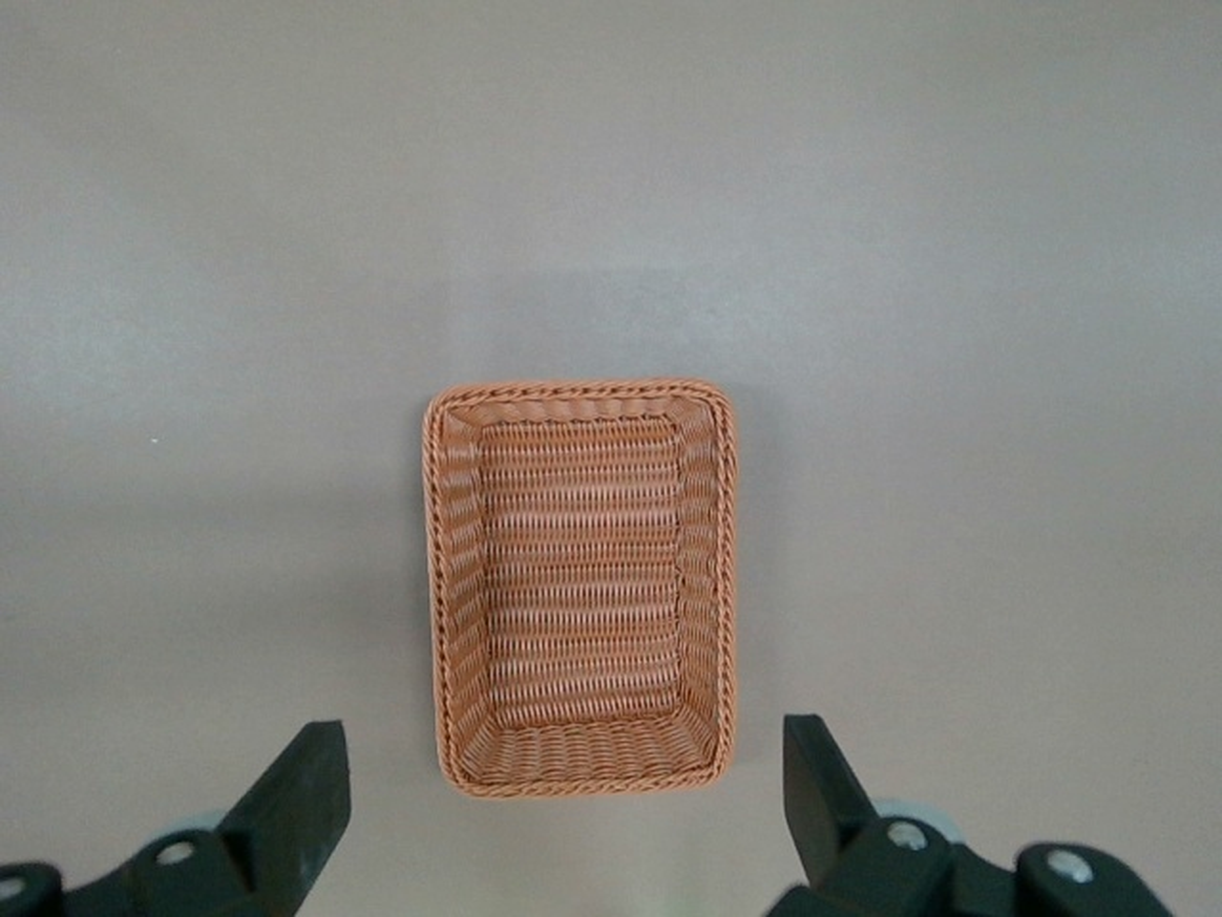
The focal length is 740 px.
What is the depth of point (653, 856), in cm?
68.1
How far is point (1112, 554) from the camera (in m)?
0.664
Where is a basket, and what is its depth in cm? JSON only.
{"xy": [579, 497], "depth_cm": 63.7}
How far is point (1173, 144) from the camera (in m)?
0.622
